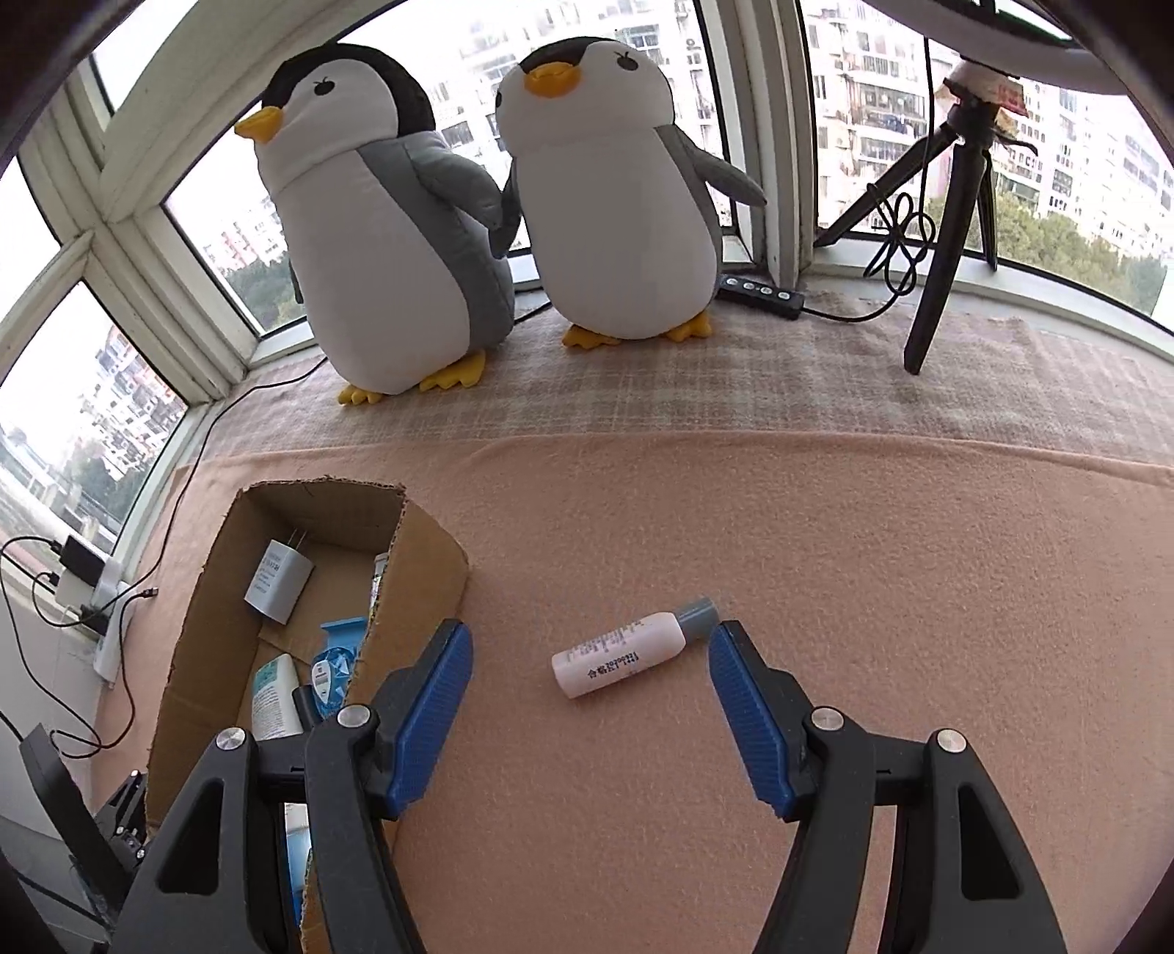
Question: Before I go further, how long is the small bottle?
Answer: At full length, the small bottle measures close to 2.8 inches.

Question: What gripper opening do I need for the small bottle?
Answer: To fit around the small bottle, the fingers should spread 0.8 inches.

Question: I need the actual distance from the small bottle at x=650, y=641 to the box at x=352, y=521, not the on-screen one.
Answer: The distance separating the small bottle at x=650, y=641 and the box at x=352, y=521 is roughly 6.7 inches.

